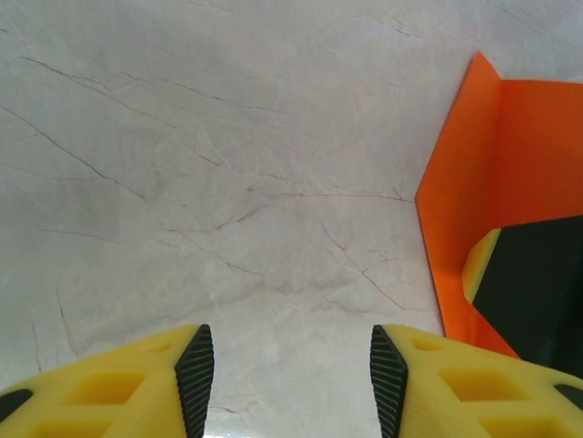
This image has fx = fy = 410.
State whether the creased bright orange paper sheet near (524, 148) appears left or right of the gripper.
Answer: right
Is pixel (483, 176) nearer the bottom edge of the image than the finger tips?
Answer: no
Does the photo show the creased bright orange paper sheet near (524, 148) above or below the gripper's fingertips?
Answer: above
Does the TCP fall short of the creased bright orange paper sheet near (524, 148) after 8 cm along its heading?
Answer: yes
